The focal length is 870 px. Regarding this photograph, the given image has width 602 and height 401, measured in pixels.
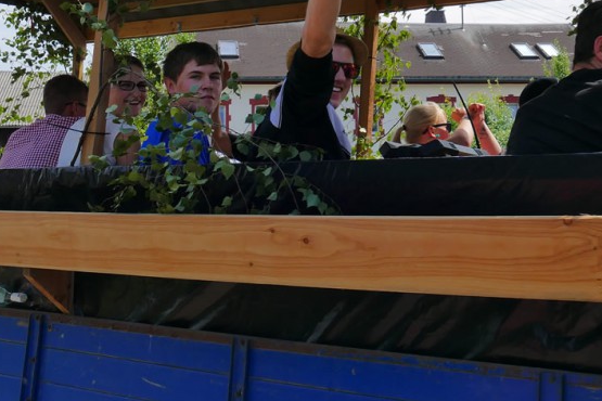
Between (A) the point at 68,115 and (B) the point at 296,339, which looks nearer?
(B) the point at 296,339

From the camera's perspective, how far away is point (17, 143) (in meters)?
4.43

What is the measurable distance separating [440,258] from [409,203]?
0.34 metres

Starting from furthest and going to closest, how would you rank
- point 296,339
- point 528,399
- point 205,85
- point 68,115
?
point 68,115
point 205,85
point 296,339
point 528,399

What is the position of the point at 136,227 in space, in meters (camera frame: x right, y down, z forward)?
(-0.48, 0.07, 2.67)

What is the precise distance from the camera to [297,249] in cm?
228

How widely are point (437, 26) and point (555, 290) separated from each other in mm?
37981

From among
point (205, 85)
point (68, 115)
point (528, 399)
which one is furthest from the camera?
point (68, 115)

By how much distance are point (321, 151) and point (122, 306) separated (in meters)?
0.84

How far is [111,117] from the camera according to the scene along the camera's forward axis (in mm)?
4065

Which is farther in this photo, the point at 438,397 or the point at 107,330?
the point at 107,330

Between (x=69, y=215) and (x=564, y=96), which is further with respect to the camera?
(x=69, y=215)

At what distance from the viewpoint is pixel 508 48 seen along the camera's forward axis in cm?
3676

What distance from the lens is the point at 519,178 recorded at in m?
2.10

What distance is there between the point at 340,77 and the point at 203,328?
136 cm

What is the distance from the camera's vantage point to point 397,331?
233cm

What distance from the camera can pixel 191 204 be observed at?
2717 mm

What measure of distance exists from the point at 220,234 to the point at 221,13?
12.4 feet

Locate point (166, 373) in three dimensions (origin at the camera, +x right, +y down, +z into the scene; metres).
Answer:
(-0.41, 0.53, 2.79)

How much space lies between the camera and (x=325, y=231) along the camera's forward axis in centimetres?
221

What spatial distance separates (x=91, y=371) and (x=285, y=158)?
985mm

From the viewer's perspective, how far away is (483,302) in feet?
7.14

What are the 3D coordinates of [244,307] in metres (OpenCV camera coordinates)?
(-0.16, 0.32, 2.68)
